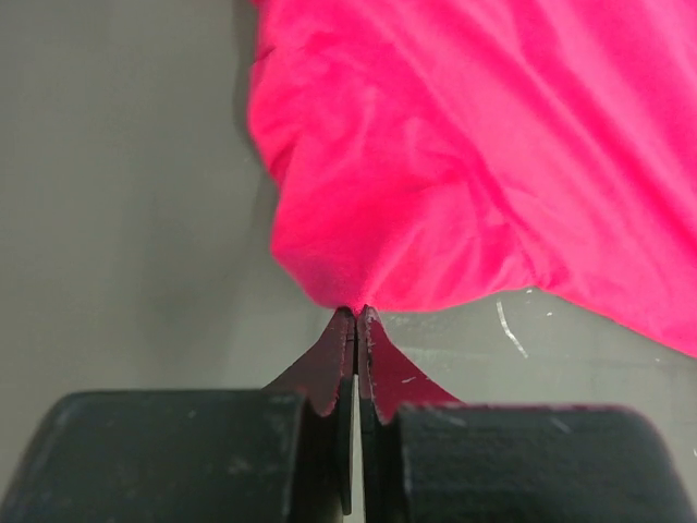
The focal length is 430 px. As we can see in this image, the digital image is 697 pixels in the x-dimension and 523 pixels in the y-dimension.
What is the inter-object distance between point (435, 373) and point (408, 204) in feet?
0.312

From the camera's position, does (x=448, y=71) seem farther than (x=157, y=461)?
Yes

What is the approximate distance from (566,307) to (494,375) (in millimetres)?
68

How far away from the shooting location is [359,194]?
211 mm

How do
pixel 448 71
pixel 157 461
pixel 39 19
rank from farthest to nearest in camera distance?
pixel 448 71, pixel 39 19, pixel 157 461

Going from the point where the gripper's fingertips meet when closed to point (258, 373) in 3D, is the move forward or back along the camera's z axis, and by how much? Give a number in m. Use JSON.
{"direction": "forward", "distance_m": 0.056}

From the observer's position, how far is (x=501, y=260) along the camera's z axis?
0.786 feet

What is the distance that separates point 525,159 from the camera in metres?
0.250

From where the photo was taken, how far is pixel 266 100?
20.1 cm

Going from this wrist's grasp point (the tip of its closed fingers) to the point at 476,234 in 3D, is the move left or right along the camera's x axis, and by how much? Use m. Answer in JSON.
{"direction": "right", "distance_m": 0.066}

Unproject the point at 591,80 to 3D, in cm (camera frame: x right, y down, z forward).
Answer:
(14.6, -11.2, 25.8)

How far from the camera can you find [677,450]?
29.8 centimetres

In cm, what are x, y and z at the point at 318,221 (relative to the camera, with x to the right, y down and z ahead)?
(-1.7, -1.9, 20.3)

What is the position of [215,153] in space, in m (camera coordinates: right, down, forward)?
(-0.067, -0.052, 0.203)

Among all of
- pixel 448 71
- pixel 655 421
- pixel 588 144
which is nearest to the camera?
pixel 448 71

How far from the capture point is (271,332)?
20.8 cm

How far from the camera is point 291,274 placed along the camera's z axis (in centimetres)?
21.0

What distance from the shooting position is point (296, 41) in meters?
0.204

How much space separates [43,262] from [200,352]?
76 millimetres

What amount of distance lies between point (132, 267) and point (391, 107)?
149mm

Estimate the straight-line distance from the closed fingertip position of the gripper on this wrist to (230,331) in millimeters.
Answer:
81

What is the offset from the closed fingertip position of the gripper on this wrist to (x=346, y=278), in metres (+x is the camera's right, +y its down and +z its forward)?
(-0.004, -0.012, 0.041)

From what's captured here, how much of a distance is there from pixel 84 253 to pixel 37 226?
0.021 meters

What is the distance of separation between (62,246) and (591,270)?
0.291 metres

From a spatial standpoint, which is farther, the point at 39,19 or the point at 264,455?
the point at 39,19

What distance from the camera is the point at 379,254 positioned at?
20.2 cm
